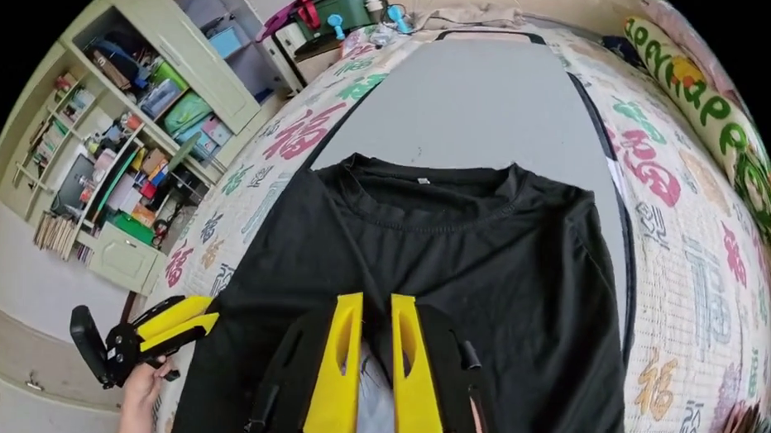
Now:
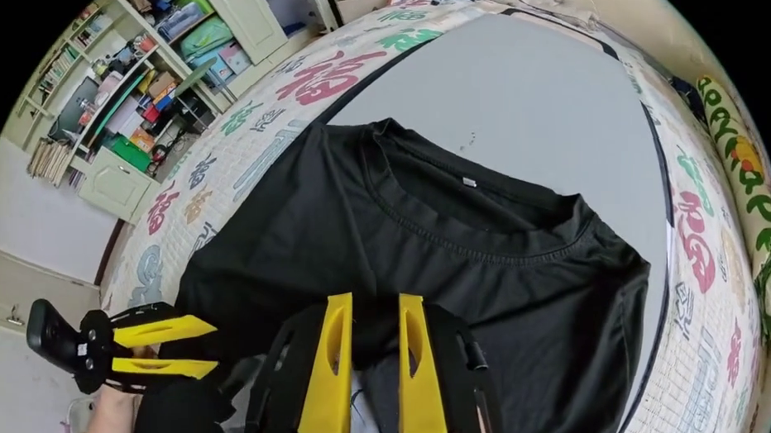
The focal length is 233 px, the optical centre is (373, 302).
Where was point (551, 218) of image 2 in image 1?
[492, 187]
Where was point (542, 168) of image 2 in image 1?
[481, 156]
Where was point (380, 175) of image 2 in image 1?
[356, 195]
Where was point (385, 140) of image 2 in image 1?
[355, 171]
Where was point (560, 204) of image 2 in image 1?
[499, 175]
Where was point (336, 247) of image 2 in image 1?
[332, 253]
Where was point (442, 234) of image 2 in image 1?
[410, 223]
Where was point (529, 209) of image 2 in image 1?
[474, 186]
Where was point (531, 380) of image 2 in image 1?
[513, 311]
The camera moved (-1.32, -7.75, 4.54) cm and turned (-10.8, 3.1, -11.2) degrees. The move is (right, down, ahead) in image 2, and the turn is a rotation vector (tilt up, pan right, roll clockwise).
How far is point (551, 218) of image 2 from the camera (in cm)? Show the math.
In image 1: (492, 187)
Lens distortion: too large to triangulate
Estimated depth ≈ 19.7 cm
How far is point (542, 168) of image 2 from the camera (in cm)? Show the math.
In image 1: (481, 156)
Lens distortion: too large to triangulate
Estimated depth ≈ 22.1 cm
